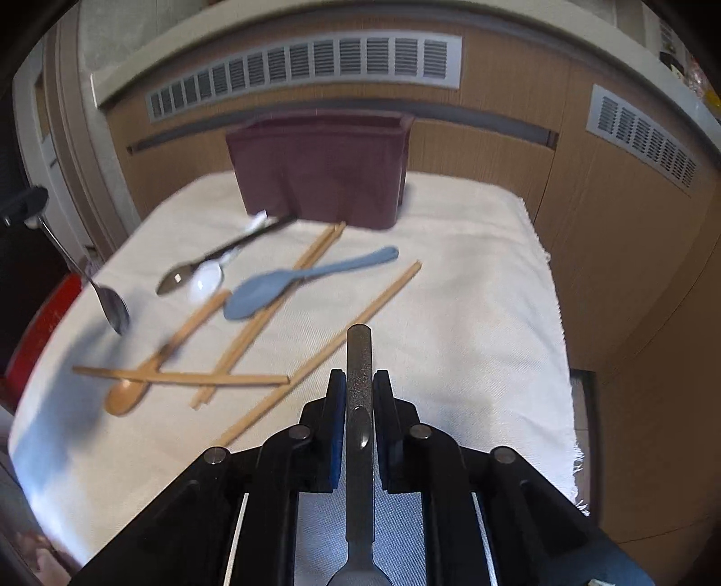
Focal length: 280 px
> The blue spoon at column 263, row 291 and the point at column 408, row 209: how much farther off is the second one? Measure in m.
about 0.095 metres
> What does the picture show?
A black gripper is over a pale cloth where spoons and wooden sticks lie in front of a dark purple container.
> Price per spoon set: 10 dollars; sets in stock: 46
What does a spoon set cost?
A spoon set costs 10 dollars.
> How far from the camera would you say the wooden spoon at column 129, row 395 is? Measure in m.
about 0.149 metres
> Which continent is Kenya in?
Kenya is in Africa.
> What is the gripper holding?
A dark grey utensil handle
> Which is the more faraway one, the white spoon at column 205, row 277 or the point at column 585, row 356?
the point at column 585, row 356
